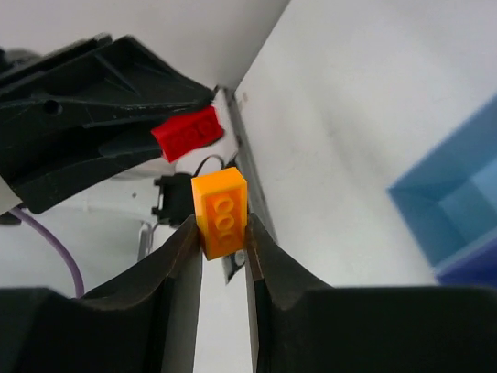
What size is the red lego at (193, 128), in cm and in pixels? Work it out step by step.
Physical size ≈ 3.1 cm
Edges: (159, 145), (216, 118)
Size in pixels = √((216 - 159)² + (145 - 118)²) = 63 px
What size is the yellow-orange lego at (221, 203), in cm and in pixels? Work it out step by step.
Physical size ≈ 2.9 cm
Edges: (217, 171), (228, 254)
Size in pixels = √((228 - 217)² + (254 - 171)²) = 84 px
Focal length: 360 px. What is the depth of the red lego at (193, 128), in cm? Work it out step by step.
Distance from the camera = focal length · physical size / size in pixels = 360 · 3.1 / 63 = 17.7 cm
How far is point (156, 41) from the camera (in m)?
0.710
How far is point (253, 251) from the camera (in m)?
0.100
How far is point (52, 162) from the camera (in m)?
0.213
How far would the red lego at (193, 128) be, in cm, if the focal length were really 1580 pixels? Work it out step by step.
Distance from the camera = focal length · physical size / size in pixels = 1580 · 3.1 / 63 = 77.7 cm
